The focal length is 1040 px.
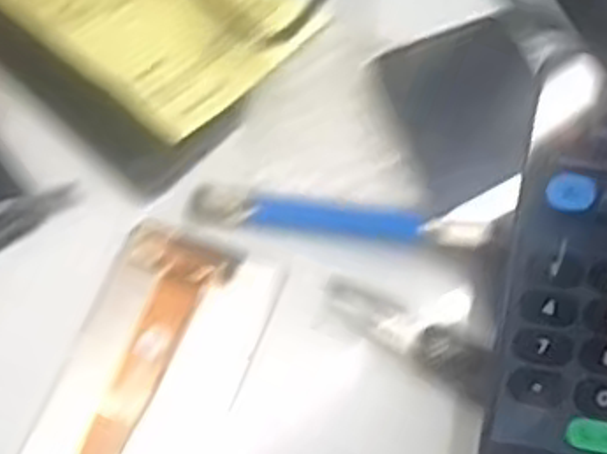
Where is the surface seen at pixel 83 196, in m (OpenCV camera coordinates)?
(-0.099, -0.014, 0.466)

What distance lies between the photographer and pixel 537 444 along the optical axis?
0.334 m

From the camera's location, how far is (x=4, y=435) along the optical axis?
429mm

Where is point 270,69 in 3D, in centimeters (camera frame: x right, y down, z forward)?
(-1.6, -7.4, 49.1)

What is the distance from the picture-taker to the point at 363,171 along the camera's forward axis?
47.5 centimetres

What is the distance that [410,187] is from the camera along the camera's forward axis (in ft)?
1.553

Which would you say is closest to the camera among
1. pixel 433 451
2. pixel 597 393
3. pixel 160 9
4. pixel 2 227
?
pixel 597 393

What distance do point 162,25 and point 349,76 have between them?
9.6 centimetres

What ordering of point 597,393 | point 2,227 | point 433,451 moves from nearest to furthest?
1. point 597,393
2. point 433,451
3. point 2,227

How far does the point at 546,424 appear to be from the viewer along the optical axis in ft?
1.103

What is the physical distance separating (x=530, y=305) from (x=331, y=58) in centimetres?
18.8

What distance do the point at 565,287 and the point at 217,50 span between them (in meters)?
0.222

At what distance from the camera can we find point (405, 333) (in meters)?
0.427

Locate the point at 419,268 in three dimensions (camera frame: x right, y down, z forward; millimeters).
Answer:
(49, 18, 443)

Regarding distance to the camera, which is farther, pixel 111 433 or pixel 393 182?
pixel 393 182

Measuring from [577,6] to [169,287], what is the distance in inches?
9.54

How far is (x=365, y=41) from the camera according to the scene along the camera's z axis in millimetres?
497

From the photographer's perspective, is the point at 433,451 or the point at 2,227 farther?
the point at 2,227

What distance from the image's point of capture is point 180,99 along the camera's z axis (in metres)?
0.482

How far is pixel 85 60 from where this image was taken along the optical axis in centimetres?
49.1

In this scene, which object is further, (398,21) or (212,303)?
(398,21)

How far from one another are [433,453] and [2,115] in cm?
24.8
